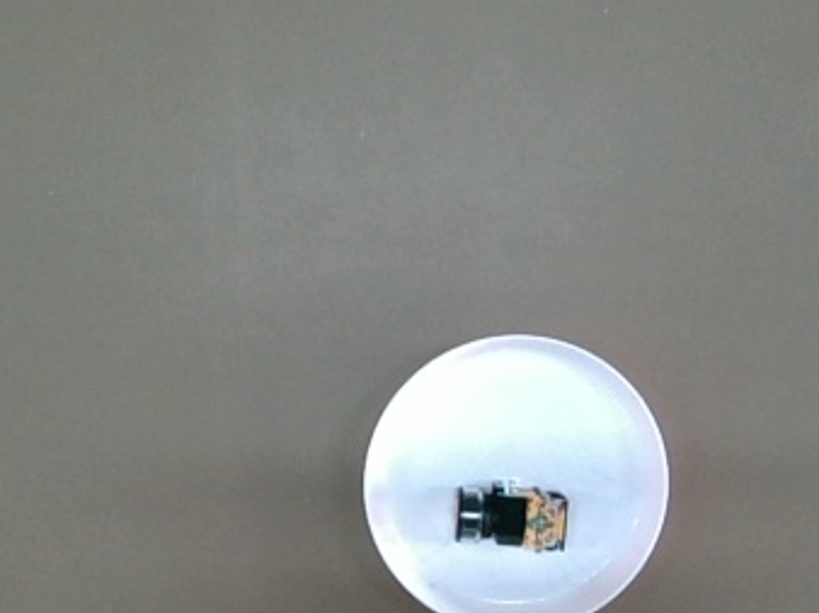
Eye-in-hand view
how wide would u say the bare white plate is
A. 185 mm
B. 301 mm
A.
